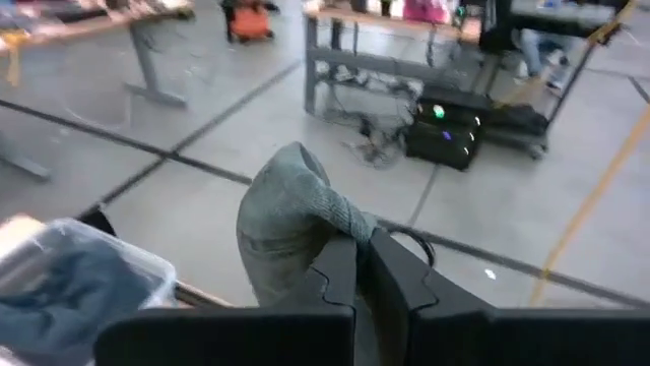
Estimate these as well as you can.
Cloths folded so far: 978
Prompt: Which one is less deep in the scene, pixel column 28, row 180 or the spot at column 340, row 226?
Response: spot at column 340, row 226

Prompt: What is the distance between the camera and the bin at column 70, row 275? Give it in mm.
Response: 457

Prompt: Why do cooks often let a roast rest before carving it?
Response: Resting helps the meat hold on to its juices, so less runs out when it is cut.

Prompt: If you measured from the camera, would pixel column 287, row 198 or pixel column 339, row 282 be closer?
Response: pixel column 339, row 282

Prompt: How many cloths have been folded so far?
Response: 978 cloths have been folded so far.

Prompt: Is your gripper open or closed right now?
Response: My gripper looks closed, with its dark fingers pinched together on some cloth.

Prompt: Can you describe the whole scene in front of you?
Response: I'm in a large indoor workspace with a pale grey floor, and a grey-green piece of cloth is held up in front of me. A clear plastic container with bluish fabric inside is at the lower left. Further back there are work tables, cables and some dark equipment with small lights on it.

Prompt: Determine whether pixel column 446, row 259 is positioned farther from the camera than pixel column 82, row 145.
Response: no

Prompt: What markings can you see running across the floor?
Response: Dark straight lines cross the pale grey floor.

